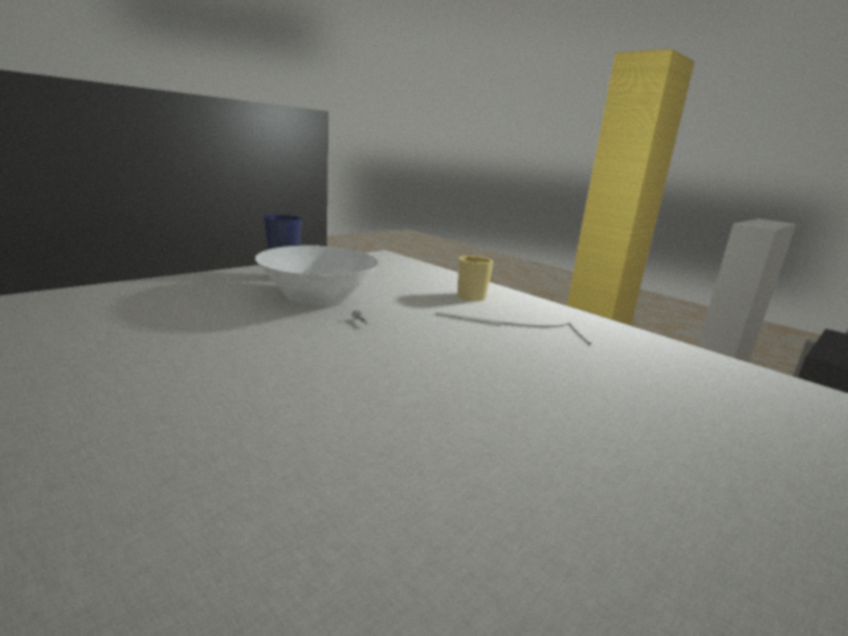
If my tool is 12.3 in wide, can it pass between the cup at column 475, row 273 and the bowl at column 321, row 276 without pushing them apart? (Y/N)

N.

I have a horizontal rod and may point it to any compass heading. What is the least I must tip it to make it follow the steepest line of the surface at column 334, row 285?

Approx. 54 deg.

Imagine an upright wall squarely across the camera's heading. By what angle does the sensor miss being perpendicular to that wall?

Approx. 70 deg.

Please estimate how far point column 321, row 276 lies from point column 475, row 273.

Approx. 10.9 in.

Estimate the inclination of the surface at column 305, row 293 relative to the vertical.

Approx. 38 deg.

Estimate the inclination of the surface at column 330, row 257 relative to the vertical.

Approx. 36 deg.

